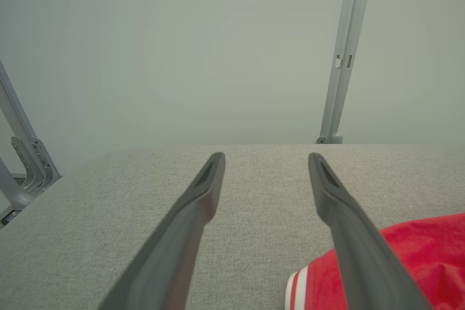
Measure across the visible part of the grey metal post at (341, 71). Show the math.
Actual size ≈ 6.8 cm
Endpoints: (330, 69), (351, 73)
Apparent size = sqrt((351 - 330)^2 + (73 - 69)^2) = 21 px
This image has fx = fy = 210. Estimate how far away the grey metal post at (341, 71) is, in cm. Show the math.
Distance from the camera = focal length * actual size / apparent size = 210 * 6.8 / 21 = 68.0 cm
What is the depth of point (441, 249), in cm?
17.8
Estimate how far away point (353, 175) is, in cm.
31.5
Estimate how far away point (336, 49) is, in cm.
59.6
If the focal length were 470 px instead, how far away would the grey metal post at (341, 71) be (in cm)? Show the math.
Distance from the camera = focal length * actual size / apparent size = 470 * 6.8 / 21 = 152.2 cm
